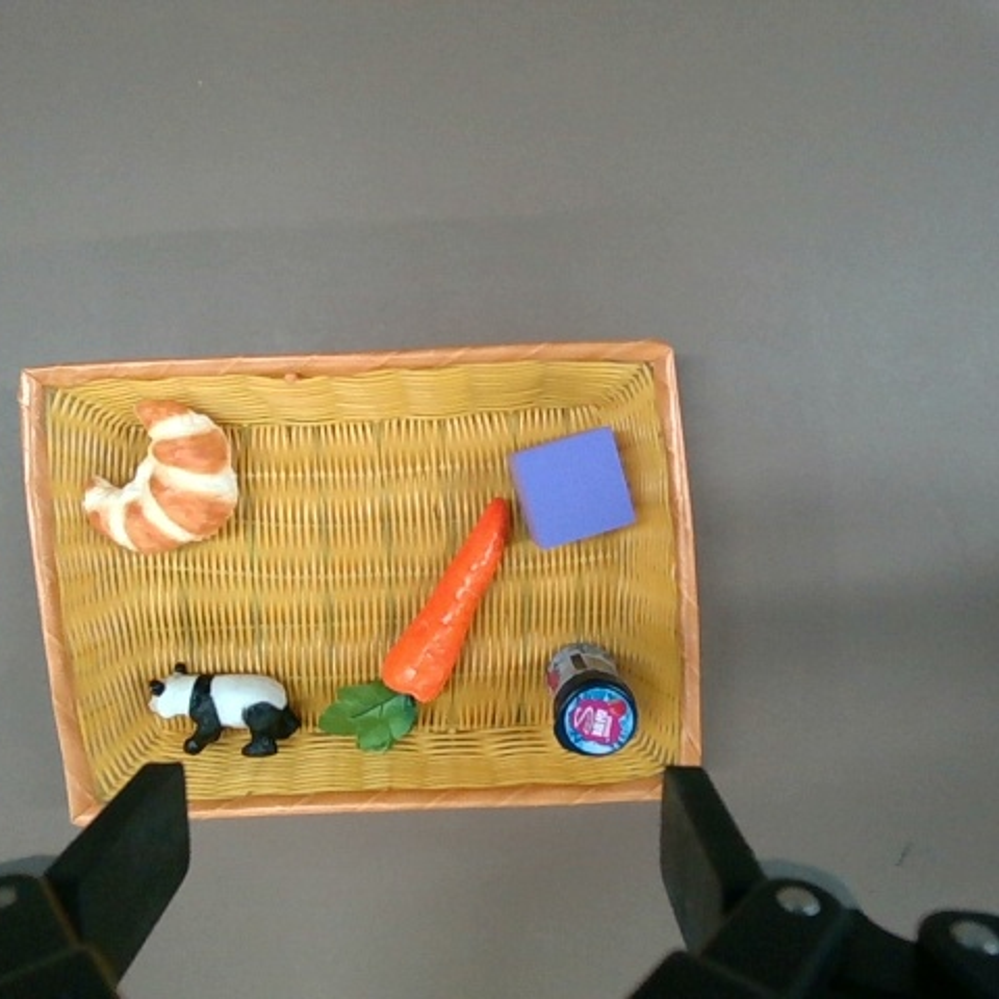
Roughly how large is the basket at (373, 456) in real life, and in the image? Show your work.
True size ≈ 39.6 cm
Edges: (40, 596), (693, 568)
Apparent size = sqrt((693 - 40)^2 + (596 - 568)^2) = 654 px
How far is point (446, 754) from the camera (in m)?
0.54
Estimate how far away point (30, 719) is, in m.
0.56
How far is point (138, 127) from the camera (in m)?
0.53
